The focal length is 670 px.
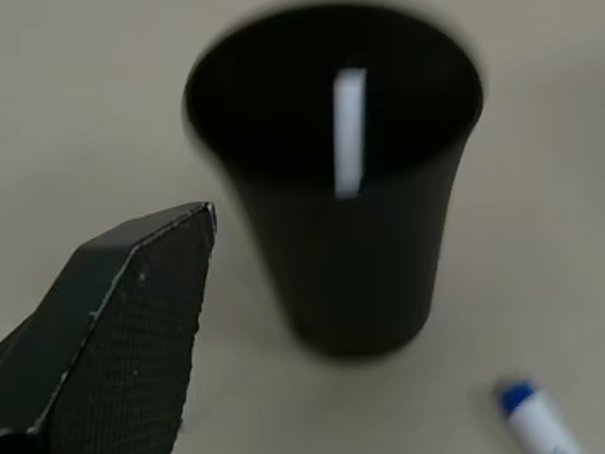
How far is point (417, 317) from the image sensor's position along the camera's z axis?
0.782ft

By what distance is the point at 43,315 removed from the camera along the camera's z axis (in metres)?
0.07

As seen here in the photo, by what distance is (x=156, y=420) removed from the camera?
0.08 meters

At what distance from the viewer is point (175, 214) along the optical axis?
9.8cm

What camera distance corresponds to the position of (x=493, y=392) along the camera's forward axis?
23.1 centimetres

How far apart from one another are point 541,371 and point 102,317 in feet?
0.64

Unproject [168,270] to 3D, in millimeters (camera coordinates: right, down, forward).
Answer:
(-17, 5, 89)

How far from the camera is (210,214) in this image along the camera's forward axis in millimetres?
107

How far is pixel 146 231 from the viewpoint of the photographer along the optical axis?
0.09 metres

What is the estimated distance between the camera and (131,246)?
80 mm

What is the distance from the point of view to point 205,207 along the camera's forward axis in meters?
0.11

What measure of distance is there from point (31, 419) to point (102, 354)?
10mm

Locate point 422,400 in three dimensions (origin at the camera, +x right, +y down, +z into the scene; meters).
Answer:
(0.042, 0.060, 0.234)

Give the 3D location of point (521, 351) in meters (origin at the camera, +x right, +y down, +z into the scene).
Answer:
(0.078, 0.044, 0.235)
